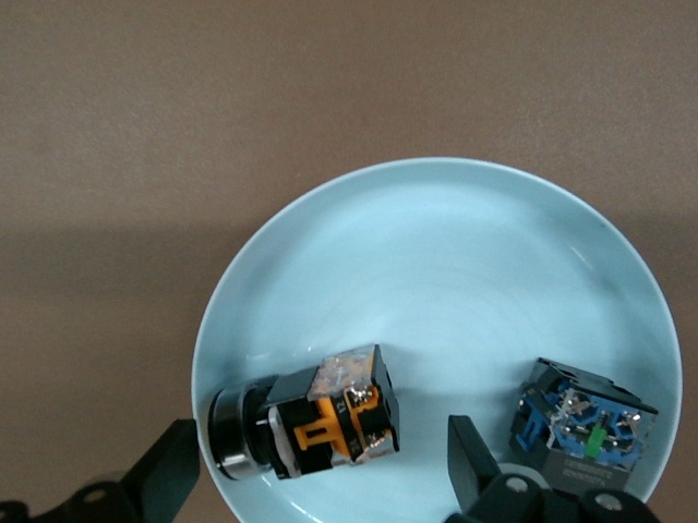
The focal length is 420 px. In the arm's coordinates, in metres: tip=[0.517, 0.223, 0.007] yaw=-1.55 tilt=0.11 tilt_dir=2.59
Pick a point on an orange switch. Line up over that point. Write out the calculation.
Orange switch: at (310, 427)
Going straight down, the gripper lands at: (325, 425)
Gap right in the image ≈ -0.004 m
Gap up in the image ≈ 0.009 m
Image right, in the arm's axes = (cos(yaw), sin(yaw)) = (cos(-1.55), sin(-1.55)) = (0.021, -1.000)
Image up, in the arm's axes = (-sin(yaw), cos(yaw)) = (1.000, 0.021)
Move = gap right × image right + gap up × image up = -0.004 × (0.021, -1.000) + 0.009 × (1.000, 0.021) = (0.009, 0.004) m
New position = tip + move = (0.517, 0.223) + (0.009, 0.004) = (0.526, 0.227) m
Length of the move = √(0.009² + 0.004²) = 0.010 m
Lined up to begin with (within 0.02 m)? 0.010 < 0.02, so yes
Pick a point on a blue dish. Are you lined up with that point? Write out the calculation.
Blue dish: at (436, 217)
Going straight down, the gripper lands at: (325, 425)
Gap right in the image ≈ 0.044 m
Gap up in the image ≈ 0.079 m
Image right, in the arm's axes = (cos(yaw), sin(yaw)) = (cos(-1.55), sin(-1.55)) = (0.021, -1.000)
Image up, in the arm's axes = (-sin(yaw), cos(yaw)) = (1.000, 0.021)
Move = gap right × image right + gap up × image up = 0.044 × (0.021, -1.000) + 0.079 × (1.000, 0.021) = (0.080, -0.042) m
New position = tip + move = (0.517, 0.223) + (0.080, -0.042) = (0.597, 0.181) m
Length of the move = √(0.080² + (-0.042)²) = 0.090 m
Lined up (within 0.02 m)? 0.090 ≥ 0.02, so no
